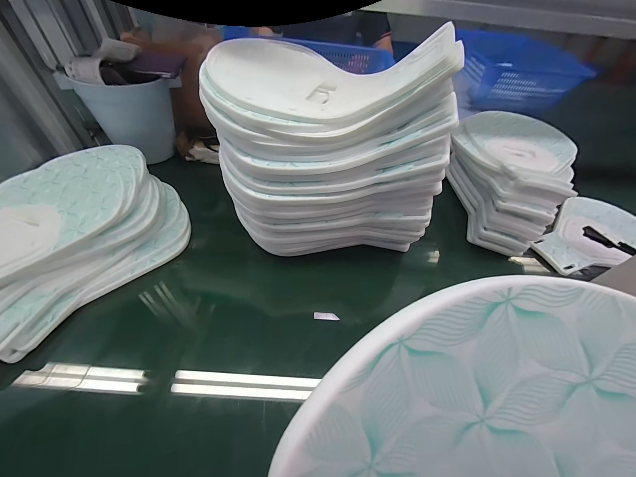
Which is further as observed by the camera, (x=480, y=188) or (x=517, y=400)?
(x=480, y=188)

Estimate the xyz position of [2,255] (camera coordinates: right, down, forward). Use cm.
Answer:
(-33.3, 1.8, 28.4)

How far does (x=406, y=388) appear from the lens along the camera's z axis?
8.0 centimetres

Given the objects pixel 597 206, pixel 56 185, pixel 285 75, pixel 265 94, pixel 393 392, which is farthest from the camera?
pixel 597 206

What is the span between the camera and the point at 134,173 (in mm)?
362

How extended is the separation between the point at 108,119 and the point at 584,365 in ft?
1.966

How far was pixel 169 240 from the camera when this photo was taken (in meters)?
0.383

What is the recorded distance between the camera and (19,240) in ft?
0.981

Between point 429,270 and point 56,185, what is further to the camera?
point 429,270

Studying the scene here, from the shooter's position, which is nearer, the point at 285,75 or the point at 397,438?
the point at 397,438

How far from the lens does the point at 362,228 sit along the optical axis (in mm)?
360

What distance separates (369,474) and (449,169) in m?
0.552

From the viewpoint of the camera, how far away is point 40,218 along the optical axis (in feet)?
1.037

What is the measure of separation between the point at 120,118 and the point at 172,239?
9.11 inches

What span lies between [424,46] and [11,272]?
47.5cm

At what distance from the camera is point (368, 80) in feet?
0.981

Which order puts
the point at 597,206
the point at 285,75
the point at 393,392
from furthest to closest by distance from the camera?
the point at 597,206 → the point at 285,75 → the point at 393,392

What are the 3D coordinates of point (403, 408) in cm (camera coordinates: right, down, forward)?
(2.5, 5.0, 8.0)

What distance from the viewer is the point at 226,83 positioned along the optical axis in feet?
0.851

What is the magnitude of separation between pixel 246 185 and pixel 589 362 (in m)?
0.269

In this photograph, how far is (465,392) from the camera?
0.082m

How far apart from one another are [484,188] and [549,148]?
0.143 meters

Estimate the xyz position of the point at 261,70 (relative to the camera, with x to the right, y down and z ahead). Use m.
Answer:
(-0.063, -0.189, 0.303)
